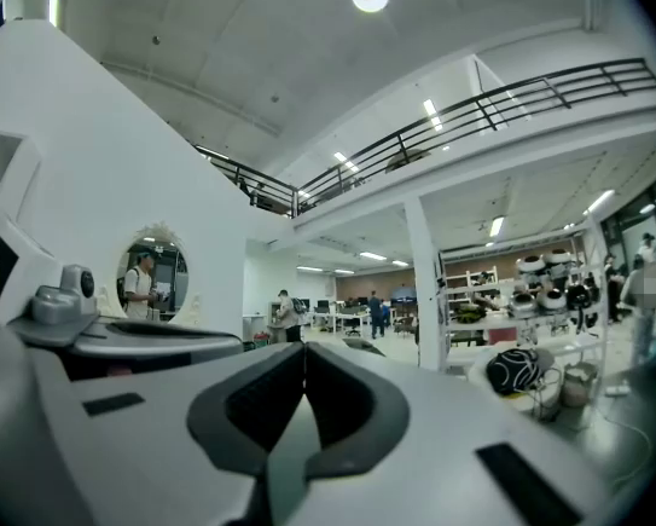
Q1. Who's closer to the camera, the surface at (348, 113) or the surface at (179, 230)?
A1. The surface at (179, 230).

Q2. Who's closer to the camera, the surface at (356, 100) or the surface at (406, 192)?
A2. The surface at (406, 192).

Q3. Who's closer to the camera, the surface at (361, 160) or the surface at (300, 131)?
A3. The surface at (361, 160).

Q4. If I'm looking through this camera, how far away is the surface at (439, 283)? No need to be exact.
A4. 2.0 meters.

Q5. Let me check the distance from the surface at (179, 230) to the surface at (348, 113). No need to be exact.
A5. 4.1 meters.

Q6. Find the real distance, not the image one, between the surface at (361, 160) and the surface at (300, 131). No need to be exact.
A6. 2.1 meters.

